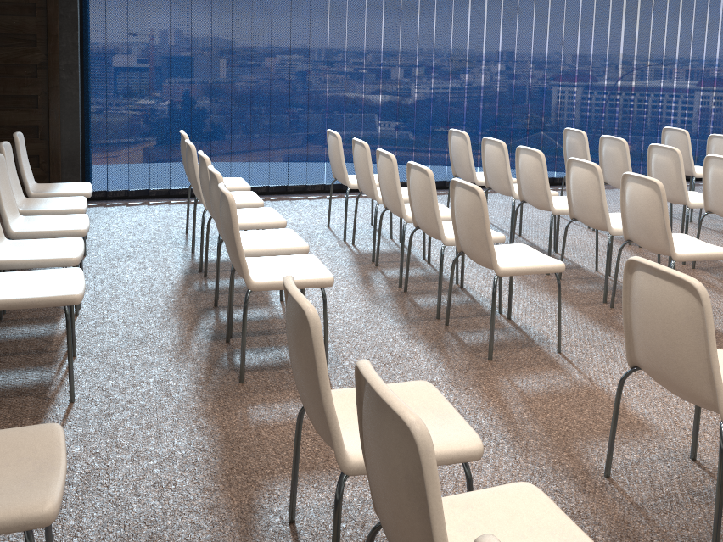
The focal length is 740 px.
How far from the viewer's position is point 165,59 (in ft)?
23.4

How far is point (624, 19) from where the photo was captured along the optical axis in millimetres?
8620

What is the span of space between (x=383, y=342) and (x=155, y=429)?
4.60ft

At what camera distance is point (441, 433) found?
90.8 inches

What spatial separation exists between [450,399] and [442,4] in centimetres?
554

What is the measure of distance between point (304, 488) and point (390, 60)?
588cm

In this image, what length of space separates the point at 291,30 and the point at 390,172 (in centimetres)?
318

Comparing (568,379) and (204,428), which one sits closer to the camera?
(204,428)

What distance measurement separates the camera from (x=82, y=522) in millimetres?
2617

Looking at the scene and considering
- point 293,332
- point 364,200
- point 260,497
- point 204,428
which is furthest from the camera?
point 364,200

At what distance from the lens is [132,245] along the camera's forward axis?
5.86 metres

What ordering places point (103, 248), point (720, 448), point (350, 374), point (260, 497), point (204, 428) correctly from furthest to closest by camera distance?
point (103, 248) → point (350, 374) → point (204, 428) → point (260, 497) → point (720, 448)

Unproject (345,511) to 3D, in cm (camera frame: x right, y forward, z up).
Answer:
(-6, 274, -81)

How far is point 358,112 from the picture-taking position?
312 inches

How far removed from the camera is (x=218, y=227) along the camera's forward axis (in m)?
4.17

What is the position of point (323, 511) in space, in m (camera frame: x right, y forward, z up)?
(-0.13, 2.74, -0.81)

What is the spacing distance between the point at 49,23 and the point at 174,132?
1.57 meters

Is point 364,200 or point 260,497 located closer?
point 260,497

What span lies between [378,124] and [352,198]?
2.94 ft

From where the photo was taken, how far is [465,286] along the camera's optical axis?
5.17 metres

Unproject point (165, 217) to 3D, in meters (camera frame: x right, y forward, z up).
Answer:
(-1.80, 6.81, 0.48)

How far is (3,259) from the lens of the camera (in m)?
3.77

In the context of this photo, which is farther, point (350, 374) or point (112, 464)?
point (350, 374)
